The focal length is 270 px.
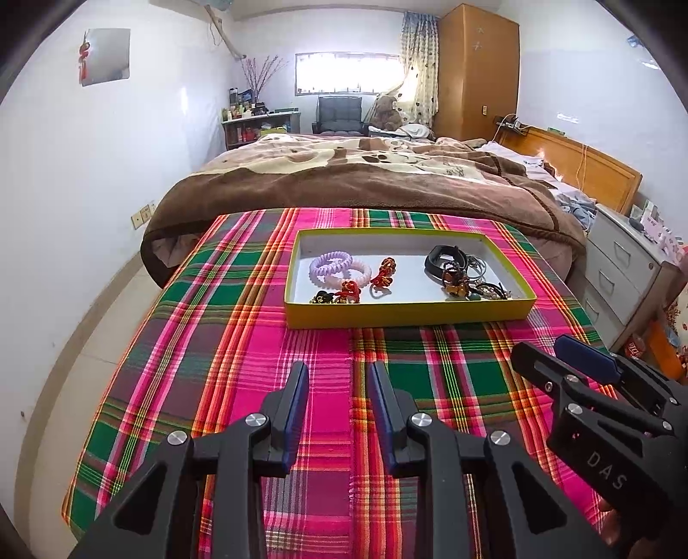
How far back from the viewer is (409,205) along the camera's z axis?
73.5 cm

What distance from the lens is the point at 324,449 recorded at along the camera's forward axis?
16.8 centimetres

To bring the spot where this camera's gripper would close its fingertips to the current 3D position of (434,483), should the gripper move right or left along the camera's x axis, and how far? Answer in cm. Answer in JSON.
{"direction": "right", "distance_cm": 2.3}

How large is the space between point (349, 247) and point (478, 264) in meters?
0.182

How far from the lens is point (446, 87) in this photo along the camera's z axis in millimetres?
1777

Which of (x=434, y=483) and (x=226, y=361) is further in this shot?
(x=226, y=361)

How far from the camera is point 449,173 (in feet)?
3.291

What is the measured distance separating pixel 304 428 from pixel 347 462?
0.137 feet

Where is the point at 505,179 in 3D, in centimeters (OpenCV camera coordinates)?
(84.0, -62.1, 105.0)

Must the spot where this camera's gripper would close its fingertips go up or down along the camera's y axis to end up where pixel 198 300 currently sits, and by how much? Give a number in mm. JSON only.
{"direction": "up", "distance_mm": 35}

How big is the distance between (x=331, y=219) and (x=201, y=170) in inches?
29.20

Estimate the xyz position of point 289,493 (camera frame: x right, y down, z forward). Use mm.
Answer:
(-35, 130, 141)

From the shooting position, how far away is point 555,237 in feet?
2.341

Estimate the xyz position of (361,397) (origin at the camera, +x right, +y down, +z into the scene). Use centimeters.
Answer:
(1.6, 7.7, 20.1)

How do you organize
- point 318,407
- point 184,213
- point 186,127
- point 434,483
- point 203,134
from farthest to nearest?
point 203,134, point 186,127, point 184,213, point 318,407, point 434,483

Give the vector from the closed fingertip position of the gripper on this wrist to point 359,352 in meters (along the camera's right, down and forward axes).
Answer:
(0.017, 0.012, 0.104)

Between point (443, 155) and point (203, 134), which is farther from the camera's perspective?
point (203, 134)

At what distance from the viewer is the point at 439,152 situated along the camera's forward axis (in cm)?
119.8

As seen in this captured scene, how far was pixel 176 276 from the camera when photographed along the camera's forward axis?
12.70 inches

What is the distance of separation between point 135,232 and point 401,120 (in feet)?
8.622

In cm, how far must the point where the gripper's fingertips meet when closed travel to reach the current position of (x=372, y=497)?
9.9

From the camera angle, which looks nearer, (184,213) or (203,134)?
(184,213)

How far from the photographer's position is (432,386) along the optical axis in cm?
20.8

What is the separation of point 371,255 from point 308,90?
115.47 inches

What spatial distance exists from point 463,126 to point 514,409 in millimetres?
2367

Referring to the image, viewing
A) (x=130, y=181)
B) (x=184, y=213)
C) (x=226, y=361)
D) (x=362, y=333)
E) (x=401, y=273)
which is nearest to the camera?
(x=226, y=361)

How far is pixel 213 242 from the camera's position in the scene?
37.9cm
